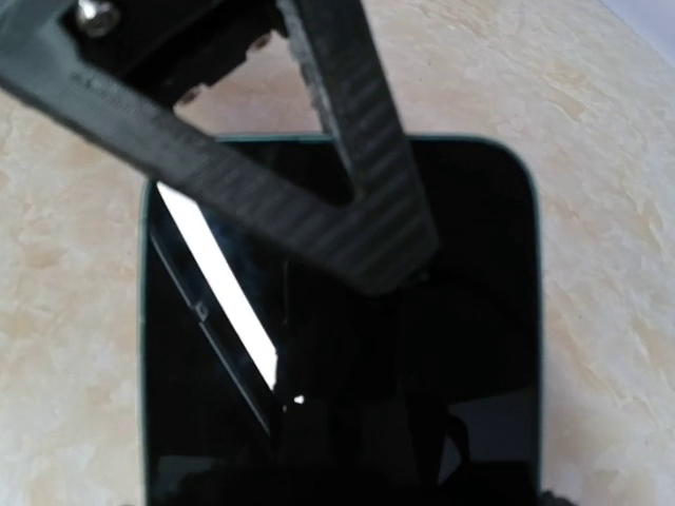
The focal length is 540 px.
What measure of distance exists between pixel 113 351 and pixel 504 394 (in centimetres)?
17.8

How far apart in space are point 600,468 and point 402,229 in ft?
0.661

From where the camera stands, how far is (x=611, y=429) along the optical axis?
0.757ft

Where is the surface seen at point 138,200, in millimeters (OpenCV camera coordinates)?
(-99, -27, 265)

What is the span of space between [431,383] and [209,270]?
4.2 centimetres

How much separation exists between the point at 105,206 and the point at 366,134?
0.214 m

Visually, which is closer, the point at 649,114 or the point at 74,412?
the point at 74,412

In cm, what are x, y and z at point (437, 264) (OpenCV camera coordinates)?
(1.7, 0.2, 8.9)

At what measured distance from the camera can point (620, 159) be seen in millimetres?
357

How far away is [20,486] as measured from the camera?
176 millimetres

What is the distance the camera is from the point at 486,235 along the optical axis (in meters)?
0.088

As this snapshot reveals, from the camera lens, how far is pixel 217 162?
0.079m

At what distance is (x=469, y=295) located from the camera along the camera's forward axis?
87 mm

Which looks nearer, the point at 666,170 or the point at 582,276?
the point at 582,276

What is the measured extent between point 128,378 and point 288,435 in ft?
0.481

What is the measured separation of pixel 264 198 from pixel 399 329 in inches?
1.19

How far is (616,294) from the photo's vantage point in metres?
0.281

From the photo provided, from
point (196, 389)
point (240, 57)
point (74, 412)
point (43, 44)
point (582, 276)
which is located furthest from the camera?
point (582, 276)

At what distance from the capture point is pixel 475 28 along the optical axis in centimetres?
43.0

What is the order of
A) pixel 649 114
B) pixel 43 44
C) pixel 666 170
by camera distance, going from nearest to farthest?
1. pixel 43 44
2. pixel 666 170
3. pixel 649 114

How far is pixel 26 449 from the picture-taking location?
18.5cm

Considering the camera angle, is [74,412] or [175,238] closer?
[175,238]

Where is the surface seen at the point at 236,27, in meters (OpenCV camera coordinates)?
(-0.020, -0.046, 0.105)
